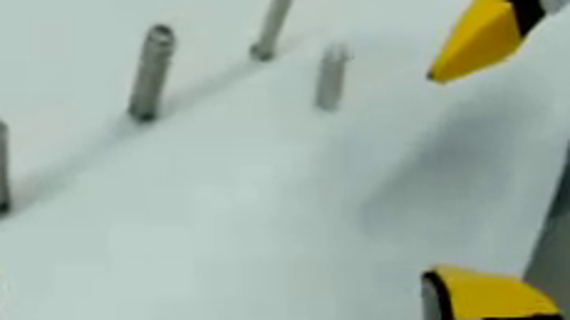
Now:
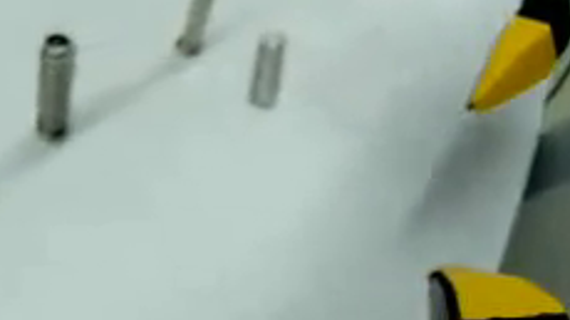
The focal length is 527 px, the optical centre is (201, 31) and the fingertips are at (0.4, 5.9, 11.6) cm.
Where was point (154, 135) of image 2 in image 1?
[232, 125]
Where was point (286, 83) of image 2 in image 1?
[347, 91]
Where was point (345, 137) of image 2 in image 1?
[400, 144]
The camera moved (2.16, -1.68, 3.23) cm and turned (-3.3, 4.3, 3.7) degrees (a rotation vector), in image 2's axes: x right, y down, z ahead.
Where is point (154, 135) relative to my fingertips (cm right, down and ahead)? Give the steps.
Same point in image 1: (232, 125)
Lens distortion: small
Corrected for the turn = (232, 125) rotated by (3.3, -4.3, -3.7) degrees = (197, 93)
Parallax in x = 197 - 154 = 43 px
Pixels from centre = 197 - 201 = -4 px
Depth = (focal length · move right - pixels from centre · move ahead) / parallax = (527 · 2.16 - (-4) · 3.23) / 43 = (1138.32 - (-12.92)) / 43 = 1151.24 / 43 = 26.8 cm
Right of the camera = (x - centre x) · depth / focal length = (154 - 201) · 26.8 / 527 = -2.4 cm
Down from the camera = (y - centre y) · depth / focal length = (135 - 31) · 26.8 / 527 = 5.3 cm
From the fingertips = (right, down, depth) - fingertips = (-2.4, 5.3, 26.8) - (0.4, 5.9, 11.6) = (-2.8, -0.6, 15.2) cm
Is that point where the fingertips would close? no
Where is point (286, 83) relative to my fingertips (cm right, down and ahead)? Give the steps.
Same point in image 1: (347, 91)
Lens distortion: small
Corrected for the turn = (347, 91) rotated by (3.3, -4.3, -3.7) degrees = (307, 52)
Parallax in y = 52 - 83 = -31 px
Pixels from centre = 52 - 31 = 21 px
Depth = (focal length · move down - pixels from centre · move ahead) / parallax = (527 · (-1.68) - 21 · 3.23) / (-31) = (-885.36 - 67.83) / (-31) = -953.19 / (-31) = 30.7 cm
Right of the camera = (x - centre x) · depth / focal length = (286 - 201) · 30.7 / 527 = 5.0 cm
Down from the camera = (y - centre y) · depth / focal length = (83 - 31) · 30.7 / 527 = 3.0 cm
From the fingertips = (right, down, depth) - fingertips = (5.0, 3.0, 30.7) - (0.4, 5.9, 11.6) = (4.6, -2.9, 19.1) cm
Is that point where the fingertips would close? no
